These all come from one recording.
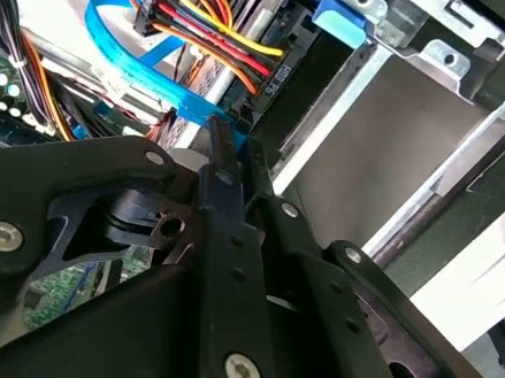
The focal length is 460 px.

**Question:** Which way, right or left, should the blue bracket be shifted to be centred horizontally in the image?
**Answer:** left

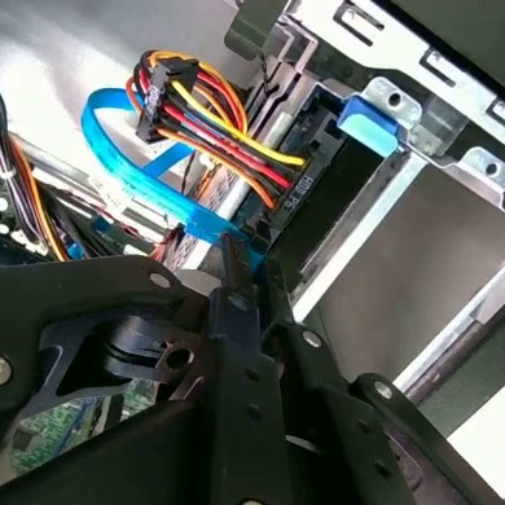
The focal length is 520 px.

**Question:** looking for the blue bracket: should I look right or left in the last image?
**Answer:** right

